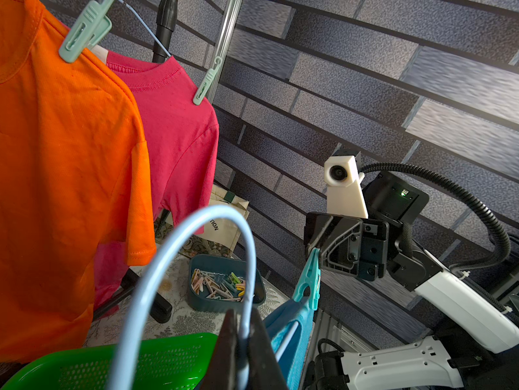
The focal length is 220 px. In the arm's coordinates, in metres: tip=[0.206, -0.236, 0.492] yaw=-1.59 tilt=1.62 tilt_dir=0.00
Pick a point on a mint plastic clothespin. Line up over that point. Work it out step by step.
Mint plastic clothespin: pixel (91, 26)
Going straight down, the gripper lands at: (239, 317)
Offset right in the picture ≈ -0.171 m
Offset up in the picture ≈ 0.175 m
Picture right, in the arm's axes = (cos(yaw), sin(yaw)) = (cos(-1.59), sin(-1.59)) = (-0.019, -1.000)
Picture up, in the arm's axes = (-sin(yaw), cos(yaw)) = (1.000, -0.019)
Move = offset right × picture right + offset up × picture up = -0.171 × (-0.019, -1.000) + 0.175 × (1.000, -0.019) = (0.178, 0.168) m
Goal = tip + move = (0.206, -0.236) + (0.178, 0.168) = (0.384, -0.068) m
Length of the move = √(0.178² + 0.168²) = 0.245 m
Lined up already (within 0.02 m)? 0.245 ≥ 0.02, so no
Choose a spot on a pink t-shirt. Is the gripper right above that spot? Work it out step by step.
Pink t-shirt: pixel (180, 125)
Going straight down, the gripper lands at: (239, 317)
Offset right in the picture ≈ -0.105 m
Offset up in the picture ≈ 0.322 m
Picture right, in the arm's axes = (cos(yaw), sin(yaw)) = (cos(-1.59), sin(-1.59)) = (-0.019, -1.000)
Picture up, in the arm's axes = (-sin(yaw), cos(yaw)) = (1.000, -0.019)
Move = offset right × picture right + offset up × picture up = -0.105 × (-0.019, -1.000) + 0.322 × (1.000, -0.019) = (0.324, 0.099) m
Goal = tip + move = (0.206, -0.236) + (0.324, 0.099) = (0.530, -0.137) m
Length of the move = √(0.324² + 0.099²) = 0.339 m
Lined up (within 0.02 m)? 0.339 ≥ 0.02, so no
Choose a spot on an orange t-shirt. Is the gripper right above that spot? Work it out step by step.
Orange t-shirt: pixel (38, 160)
Going straight down, the gripper lands at: (239, 317)
Offset right in the picture ≈ -0.217 m
Offset up in the picture ≈ 0.170 m
Picture right, in the arm's axes = (cos(yaw), sin(yaw)) = (cos(-1.59), sin(-1.59)) = (-0.019, -1.000)
Picture up, in the arm's axes = (-sin(yaw), cos(yaw)) = (1.000, -0.019)
Move = offset right × picture right + offset up × picture up = -0.217 × (-0.019, -1.000) + 0.170 × (1.000, -0.019) = (0.174, 0.214) m
Goal = tip + move = (0.206, -0.236) + (0.174, 0.214) = (0.380, -0.022) m
Length of the move = √(0.174² + 0.214²) = 0.276 m
Lined up (within 0.02 m)? 0.276 ≥ 0.02, so no
